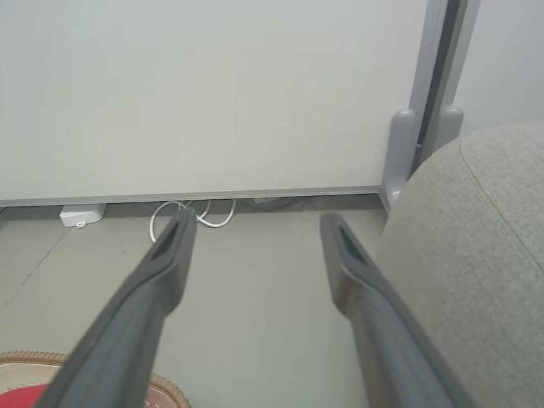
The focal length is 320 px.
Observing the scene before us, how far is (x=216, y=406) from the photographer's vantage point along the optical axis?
0.42m

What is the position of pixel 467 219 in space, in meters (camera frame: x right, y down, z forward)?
(0.135, 0.011, 0.220)

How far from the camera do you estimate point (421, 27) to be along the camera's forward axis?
1.549 feet

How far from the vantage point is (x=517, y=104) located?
54.0cm

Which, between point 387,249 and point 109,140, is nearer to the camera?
point 387,249

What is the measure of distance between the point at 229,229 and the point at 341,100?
353 mm

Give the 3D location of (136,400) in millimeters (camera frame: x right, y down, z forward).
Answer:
(-28, 41, 64)

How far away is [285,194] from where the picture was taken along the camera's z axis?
0.68 meters

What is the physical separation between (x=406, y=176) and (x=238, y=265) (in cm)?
37.5

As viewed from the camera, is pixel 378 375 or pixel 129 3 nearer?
pixel 378 375

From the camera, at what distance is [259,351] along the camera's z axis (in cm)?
48.2

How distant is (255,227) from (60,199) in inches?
18.01

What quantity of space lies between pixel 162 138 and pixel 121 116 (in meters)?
0.08

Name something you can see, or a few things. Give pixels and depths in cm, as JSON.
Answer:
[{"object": "seat", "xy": [527, 263], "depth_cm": 17.2}]

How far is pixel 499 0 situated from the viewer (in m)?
0.45

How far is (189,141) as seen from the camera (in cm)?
60.3

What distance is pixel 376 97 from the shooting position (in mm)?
540

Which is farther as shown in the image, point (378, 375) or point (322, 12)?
point (322, 12)
